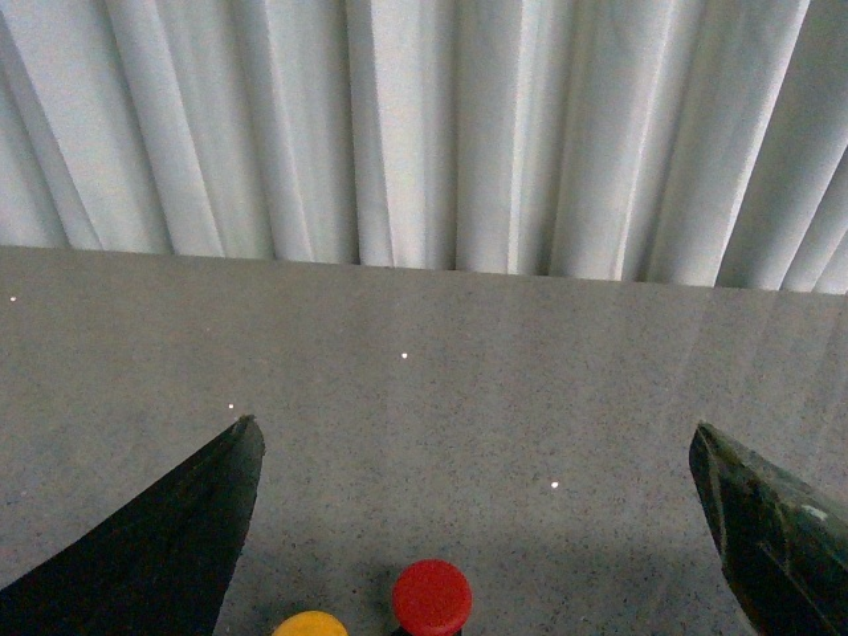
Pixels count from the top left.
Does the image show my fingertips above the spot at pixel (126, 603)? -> yes
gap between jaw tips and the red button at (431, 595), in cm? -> 17.7 cm
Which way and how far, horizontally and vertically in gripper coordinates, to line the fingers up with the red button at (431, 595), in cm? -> left 0.5 cm, down 16.2 cm
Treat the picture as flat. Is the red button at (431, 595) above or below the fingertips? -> below
